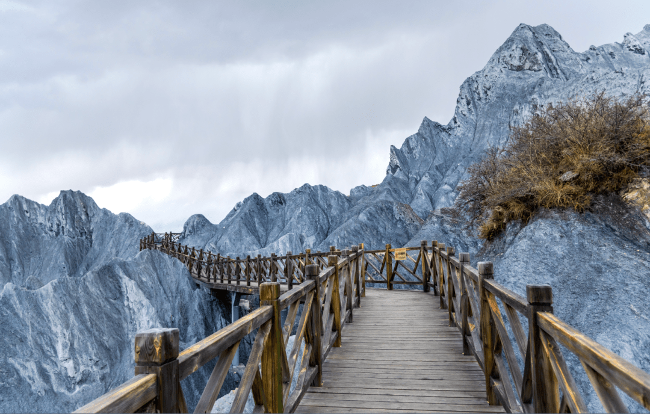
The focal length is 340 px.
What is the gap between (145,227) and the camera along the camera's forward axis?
40875mm

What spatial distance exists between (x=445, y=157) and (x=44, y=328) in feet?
132

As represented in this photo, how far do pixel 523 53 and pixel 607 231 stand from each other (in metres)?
36.5

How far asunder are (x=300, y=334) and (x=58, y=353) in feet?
58.2

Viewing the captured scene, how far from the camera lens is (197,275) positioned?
21172 mm

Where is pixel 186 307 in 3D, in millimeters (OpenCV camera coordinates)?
(-7961, 5810, 19703)

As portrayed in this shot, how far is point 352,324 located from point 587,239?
615 centimetres

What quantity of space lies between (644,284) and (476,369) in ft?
16.5

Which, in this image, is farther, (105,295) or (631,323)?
(105,295)

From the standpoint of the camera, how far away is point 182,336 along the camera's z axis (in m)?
18.7

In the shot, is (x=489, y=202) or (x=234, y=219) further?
(x=234, y=219)

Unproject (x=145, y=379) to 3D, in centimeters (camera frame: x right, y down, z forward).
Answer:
(-69, 66, 131)

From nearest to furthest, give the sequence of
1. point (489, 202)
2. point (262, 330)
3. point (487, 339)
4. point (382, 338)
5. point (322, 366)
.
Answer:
1. point (262, 330)
2. point (487, 339)
3. point (322, 366)
4. point (382, 338)
5. point (489, 202)

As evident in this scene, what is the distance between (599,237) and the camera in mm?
8070

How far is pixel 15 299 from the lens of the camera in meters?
16.0

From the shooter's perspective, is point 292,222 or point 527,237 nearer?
point 527,237

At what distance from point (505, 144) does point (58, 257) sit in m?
45.4

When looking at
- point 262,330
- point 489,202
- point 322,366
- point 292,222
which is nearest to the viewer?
point 262,330

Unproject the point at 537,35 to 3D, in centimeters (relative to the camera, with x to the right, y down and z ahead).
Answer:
(2363, -1908, 3797)

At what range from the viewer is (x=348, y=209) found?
138 ft

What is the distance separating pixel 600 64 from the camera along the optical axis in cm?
3547

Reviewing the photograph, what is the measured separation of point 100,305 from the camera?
1759 cm

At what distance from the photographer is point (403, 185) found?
141 feet
